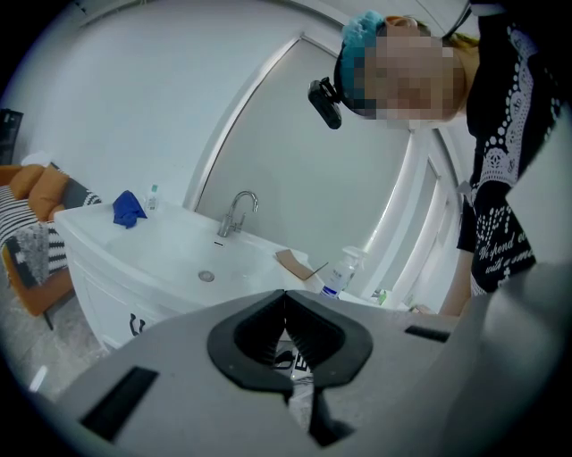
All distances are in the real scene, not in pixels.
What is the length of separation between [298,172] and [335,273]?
73.0cm

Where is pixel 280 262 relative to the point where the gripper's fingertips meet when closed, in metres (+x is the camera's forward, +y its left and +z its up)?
(0.569, 0.025, -0.136)

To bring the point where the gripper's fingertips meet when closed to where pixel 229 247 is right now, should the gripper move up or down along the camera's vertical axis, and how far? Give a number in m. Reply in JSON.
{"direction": "down", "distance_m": 0.049}

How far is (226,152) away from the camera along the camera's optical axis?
761 millimetres

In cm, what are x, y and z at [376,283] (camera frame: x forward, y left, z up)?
(119.5, -98.3, -60.5)

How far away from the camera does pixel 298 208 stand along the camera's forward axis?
97.5 centimetres

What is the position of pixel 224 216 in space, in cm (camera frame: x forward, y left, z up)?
(62.2, 28.5, 4.8)

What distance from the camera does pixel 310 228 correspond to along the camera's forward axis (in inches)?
41.09

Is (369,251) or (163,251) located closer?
(163,251)

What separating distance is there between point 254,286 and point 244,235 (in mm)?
299

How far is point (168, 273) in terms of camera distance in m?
0.32

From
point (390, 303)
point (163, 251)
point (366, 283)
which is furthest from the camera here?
point (390, 303)

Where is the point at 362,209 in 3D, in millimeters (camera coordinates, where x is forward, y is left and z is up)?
(1137, -728, 157)

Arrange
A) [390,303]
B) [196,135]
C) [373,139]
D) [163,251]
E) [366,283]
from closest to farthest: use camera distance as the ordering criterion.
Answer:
[163,251], [196,135], [373,139], [366,283], [390,303]

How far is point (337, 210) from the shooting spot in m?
1.07

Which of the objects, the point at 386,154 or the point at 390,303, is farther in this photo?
the point at 390,303

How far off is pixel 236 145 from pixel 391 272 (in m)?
2.27

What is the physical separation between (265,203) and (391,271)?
1881 mm

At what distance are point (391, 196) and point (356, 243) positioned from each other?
0.67m

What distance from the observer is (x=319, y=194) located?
98.8 centimetres

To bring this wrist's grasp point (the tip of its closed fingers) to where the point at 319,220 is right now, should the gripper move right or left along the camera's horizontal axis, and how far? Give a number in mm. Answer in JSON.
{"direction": "right", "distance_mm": 277}

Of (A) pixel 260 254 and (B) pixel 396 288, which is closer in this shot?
(A) pixel 260 254

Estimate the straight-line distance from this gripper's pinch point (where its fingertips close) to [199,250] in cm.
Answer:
54.6

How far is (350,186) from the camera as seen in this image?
1.04 meters

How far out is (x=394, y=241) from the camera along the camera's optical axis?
1.11 meters

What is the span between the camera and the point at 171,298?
9.74 inches

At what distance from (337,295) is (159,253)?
0.62 metres
